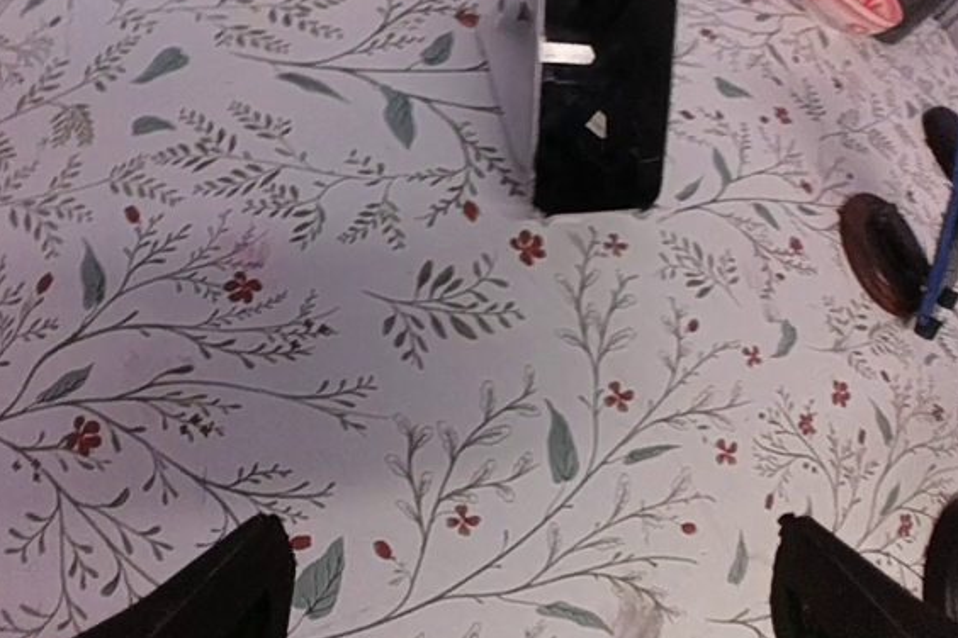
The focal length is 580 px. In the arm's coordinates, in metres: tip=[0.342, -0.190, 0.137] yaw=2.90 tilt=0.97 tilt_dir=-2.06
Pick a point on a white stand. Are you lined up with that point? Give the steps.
White stand: at (505, 68)
Going straight down, the gripper lands at: (417, 546)
Error right in the picture ≈ 0.026 m
Error up in the picture ≈ 0.242 m
Picture right, in the arm's axes = (cos(yaw), sin(yaw)) = (cos(2.90), sin(2.90)) = (-0.971, 0.239)
Picture up, in the arm's axes = (-sin(yaw), cos(yaw)) = (-0.239, -0.971)
Move = error right × picture right + error up × picture up = 0.026 × (-0.971, 0.239) + 0.242 × (-0.239, -0.971) = (-0.083, -0.229) m
Goal = tip + move = (0.342, -0.190) + (-0.083, -0.229) = (0.259, -0.419) m
Distance to move = √((-0.083)² + (-0.229)²) = 0.244 m
Lined up (within 0.02 m)? 0.244 ≥ 0.02, so no
